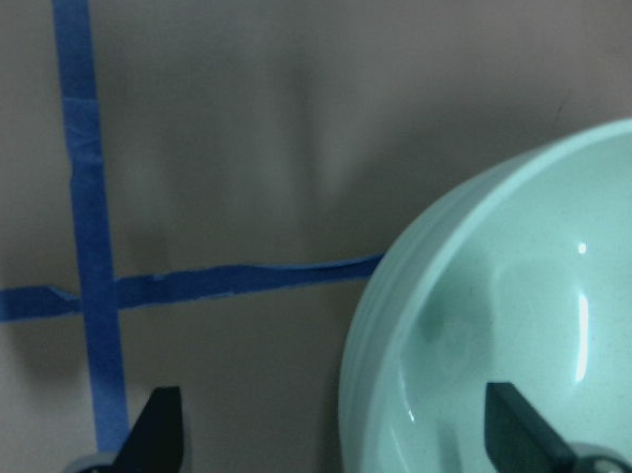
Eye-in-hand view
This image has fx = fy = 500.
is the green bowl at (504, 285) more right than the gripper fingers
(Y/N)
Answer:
Y
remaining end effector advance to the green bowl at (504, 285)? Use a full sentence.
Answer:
The forward offset of the green bowl at (504, 285) from the gripper's fingertips along the approach axis is 0.9 in.
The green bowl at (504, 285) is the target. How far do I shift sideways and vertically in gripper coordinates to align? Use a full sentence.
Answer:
In the gripper frame, pointing the fingers straight at the green bowl at (504, 285) calls for a shift of 2.5 in right and 1.2 in up.
